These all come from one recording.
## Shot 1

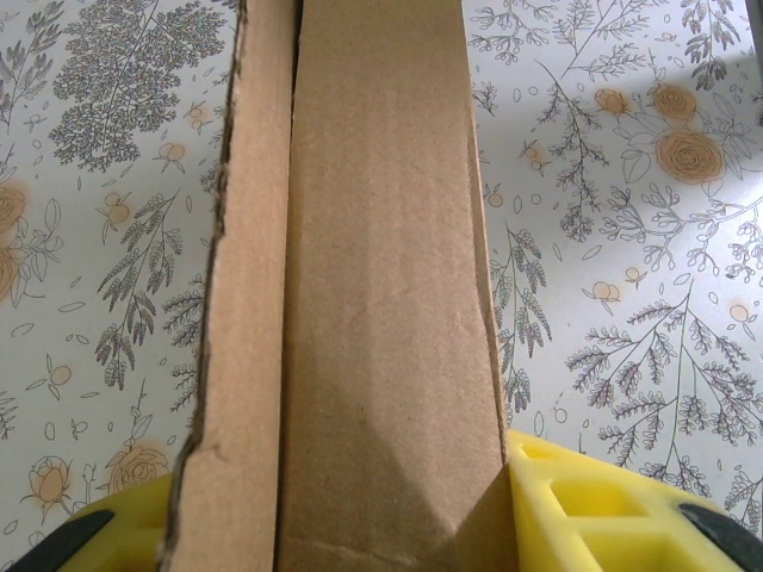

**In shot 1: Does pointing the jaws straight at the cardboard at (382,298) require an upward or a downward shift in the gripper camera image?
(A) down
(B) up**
B

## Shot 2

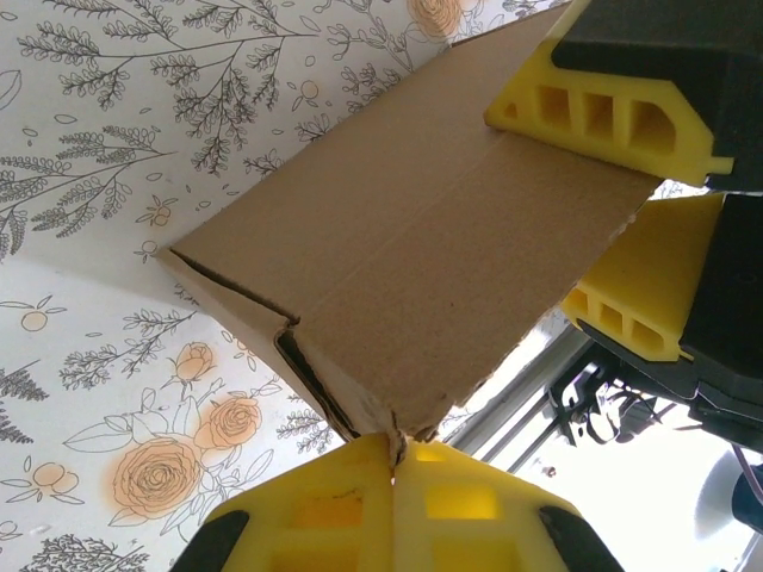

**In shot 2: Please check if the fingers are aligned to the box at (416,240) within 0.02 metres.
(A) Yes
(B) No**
B

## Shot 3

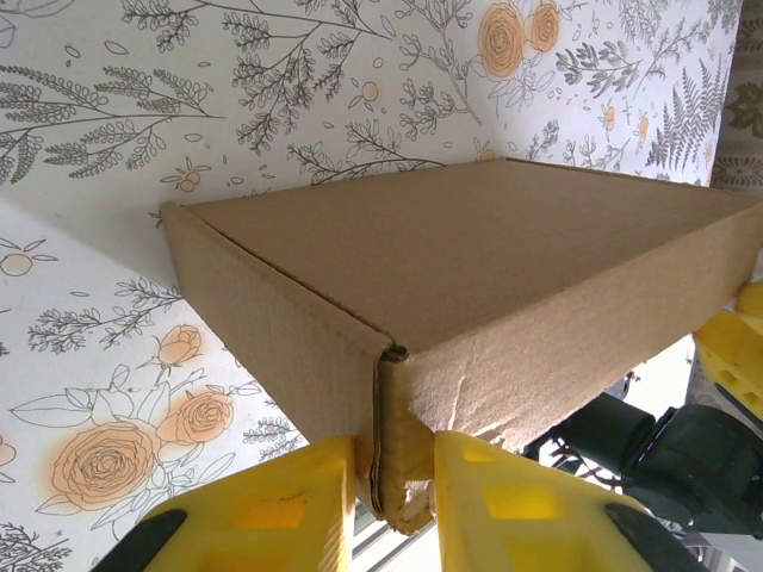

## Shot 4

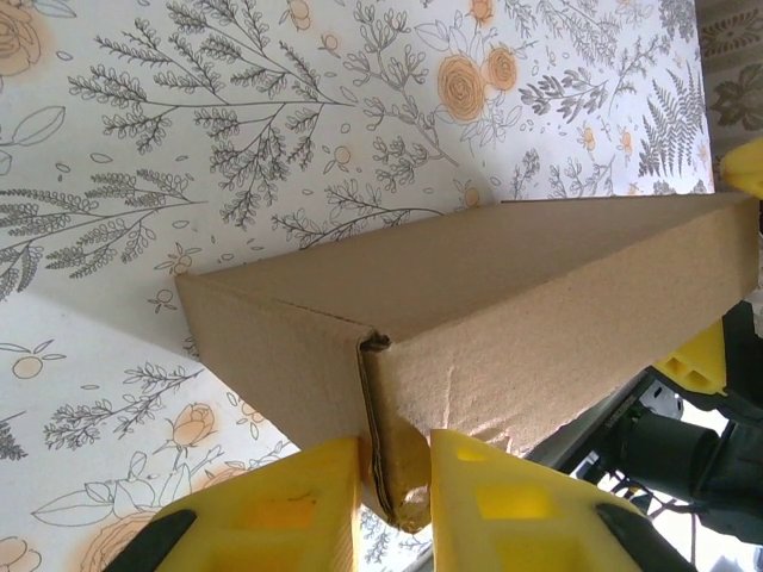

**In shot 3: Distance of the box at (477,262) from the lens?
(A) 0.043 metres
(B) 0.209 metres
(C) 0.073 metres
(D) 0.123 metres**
D

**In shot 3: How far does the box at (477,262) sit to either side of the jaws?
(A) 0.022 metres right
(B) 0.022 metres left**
A

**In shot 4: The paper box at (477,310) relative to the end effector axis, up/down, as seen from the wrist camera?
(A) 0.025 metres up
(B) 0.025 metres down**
A

